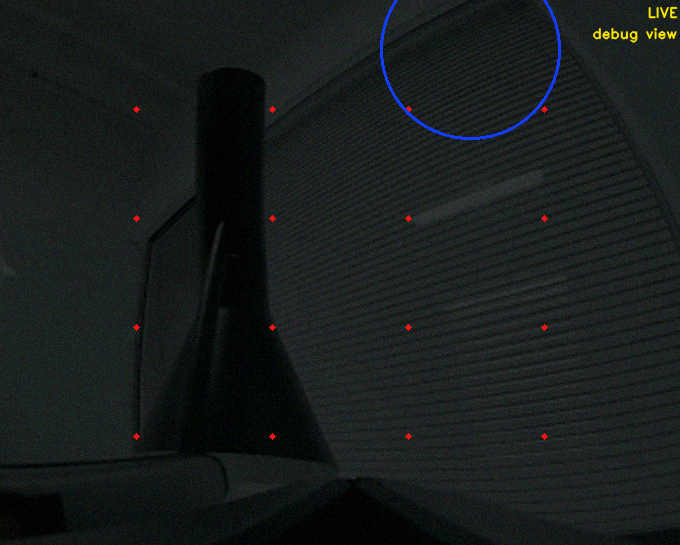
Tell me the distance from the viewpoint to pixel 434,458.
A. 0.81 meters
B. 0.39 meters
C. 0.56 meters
C
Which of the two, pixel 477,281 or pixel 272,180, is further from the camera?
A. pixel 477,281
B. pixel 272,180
B
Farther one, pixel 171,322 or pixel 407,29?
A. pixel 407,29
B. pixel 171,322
B
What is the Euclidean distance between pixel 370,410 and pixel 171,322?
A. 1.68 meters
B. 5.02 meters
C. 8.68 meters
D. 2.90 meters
A
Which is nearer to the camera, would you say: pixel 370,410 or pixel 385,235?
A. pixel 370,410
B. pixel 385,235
A
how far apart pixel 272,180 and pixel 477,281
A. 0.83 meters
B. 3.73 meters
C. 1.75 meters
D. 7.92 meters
A
